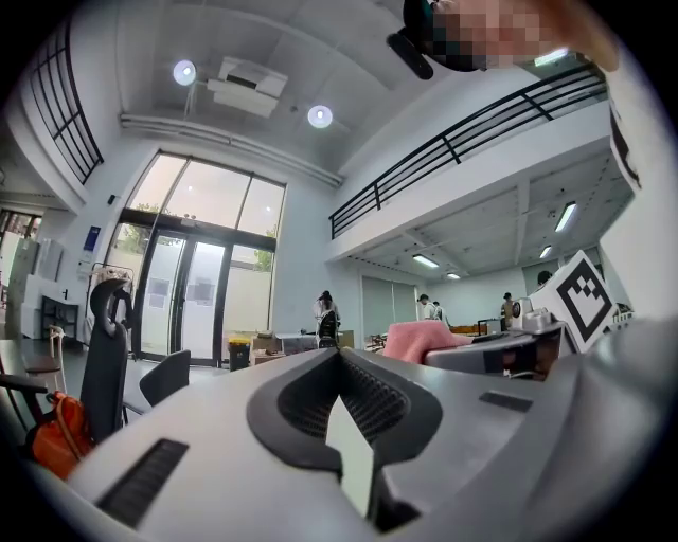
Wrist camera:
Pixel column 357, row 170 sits 3917 mm from the camera.
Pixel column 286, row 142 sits 3682 mm from the camera.
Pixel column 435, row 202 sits 1939 mm from the camera.
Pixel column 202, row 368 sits 2118 mm from the camera.
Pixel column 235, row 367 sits 2287 mm from the camera.
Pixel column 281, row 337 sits 2540 mm from the camera.
